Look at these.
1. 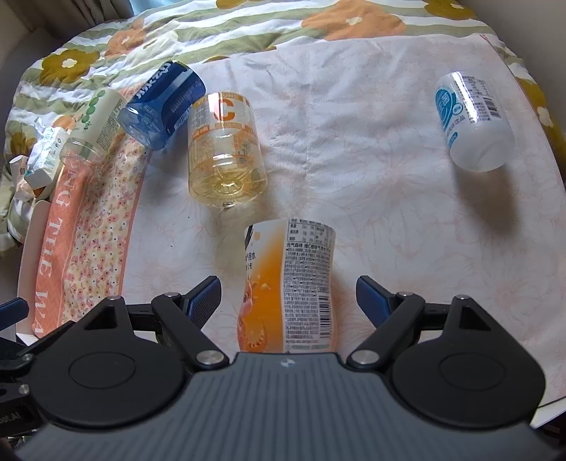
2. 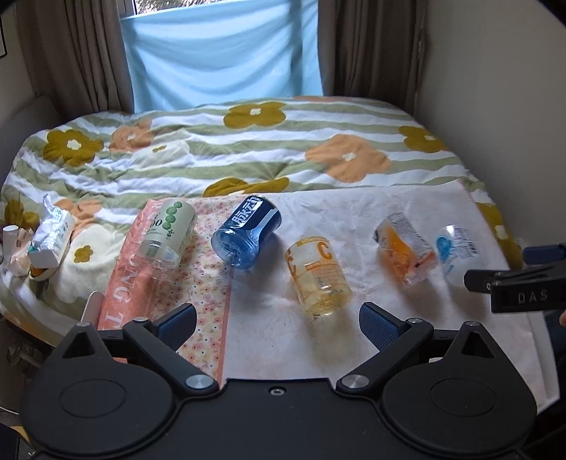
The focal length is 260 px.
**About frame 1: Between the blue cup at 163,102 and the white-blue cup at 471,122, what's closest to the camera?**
the white-blue cup

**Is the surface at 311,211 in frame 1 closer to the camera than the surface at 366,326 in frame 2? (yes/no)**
no

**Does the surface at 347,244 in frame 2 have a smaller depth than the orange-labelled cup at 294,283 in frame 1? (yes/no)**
no

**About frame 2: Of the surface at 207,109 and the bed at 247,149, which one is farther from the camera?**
the surface at 207,109

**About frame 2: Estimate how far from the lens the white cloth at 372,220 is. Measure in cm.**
40 cm

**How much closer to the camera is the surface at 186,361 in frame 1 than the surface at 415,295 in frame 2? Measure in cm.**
25 cm

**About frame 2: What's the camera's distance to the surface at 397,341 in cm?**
8 cm

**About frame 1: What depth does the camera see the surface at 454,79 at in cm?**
16 cm

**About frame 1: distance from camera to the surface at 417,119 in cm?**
21 cm

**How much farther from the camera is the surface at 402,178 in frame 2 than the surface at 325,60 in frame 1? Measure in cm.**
47 cm

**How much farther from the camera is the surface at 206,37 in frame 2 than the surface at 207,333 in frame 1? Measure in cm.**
88 cm

